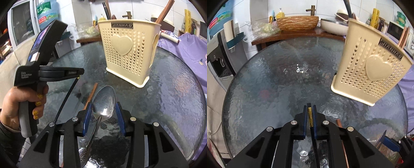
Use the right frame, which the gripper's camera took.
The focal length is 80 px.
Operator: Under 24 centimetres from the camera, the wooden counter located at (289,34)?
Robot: No
